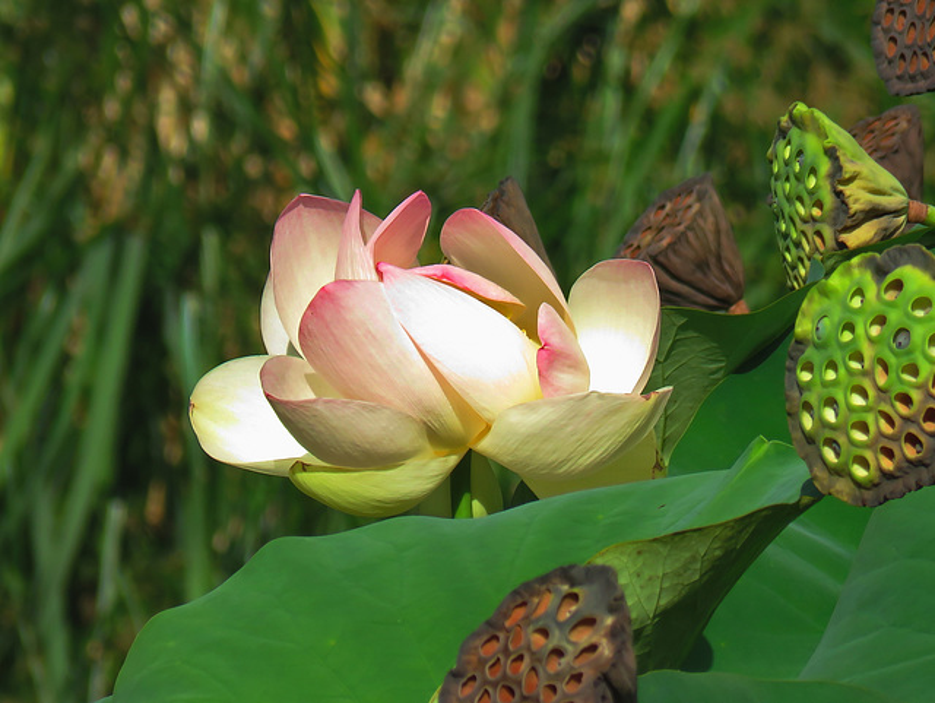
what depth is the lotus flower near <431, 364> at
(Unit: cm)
70cm.
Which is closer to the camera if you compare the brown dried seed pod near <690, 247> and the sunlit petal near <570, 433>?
The sunlit petal.
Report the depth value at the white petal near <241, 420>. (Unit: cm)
77cm.
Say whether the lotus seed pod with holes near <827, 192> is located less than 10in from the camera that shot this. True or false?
False.
